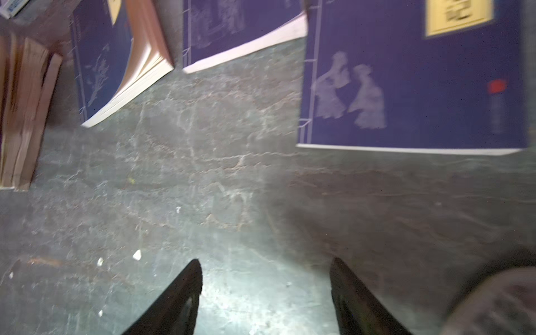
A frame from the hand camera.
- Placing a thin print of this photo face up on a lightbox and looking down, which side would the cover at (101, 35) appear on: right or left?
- left
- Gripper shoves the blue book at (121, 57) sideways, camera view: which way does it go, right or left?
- left
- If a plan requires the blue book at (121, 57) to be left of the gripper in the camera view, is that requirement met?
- yes
